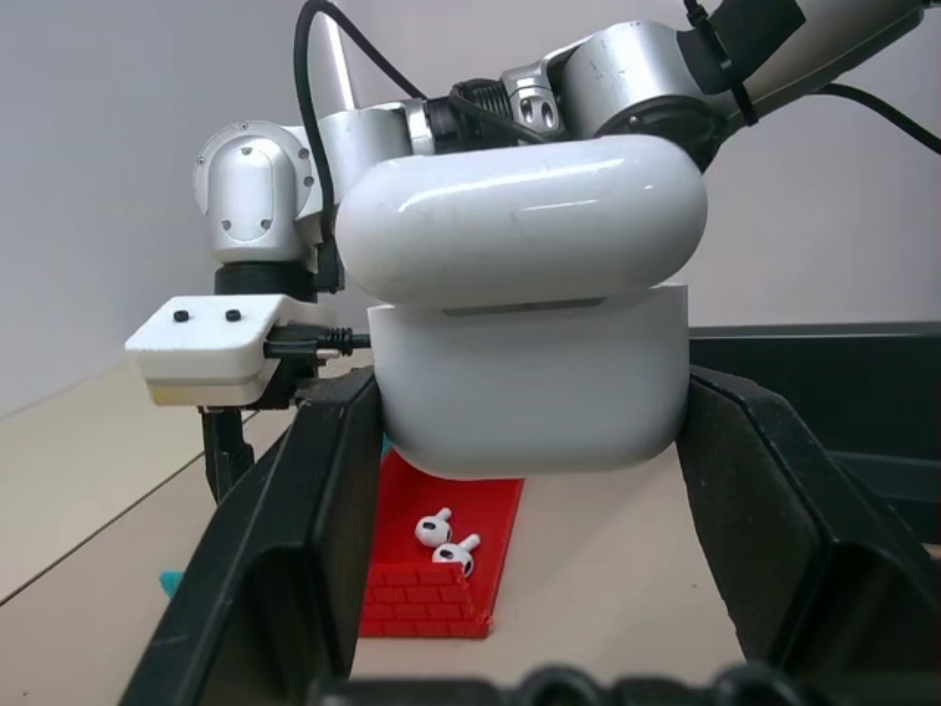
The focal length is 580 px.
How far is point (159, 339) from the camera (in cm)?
20.0
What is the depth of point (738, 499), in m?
0.073
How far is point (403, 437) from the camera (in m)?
0.092
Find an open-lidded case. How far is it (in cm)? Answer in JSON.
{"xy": [528, 315], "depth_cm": 8.5}
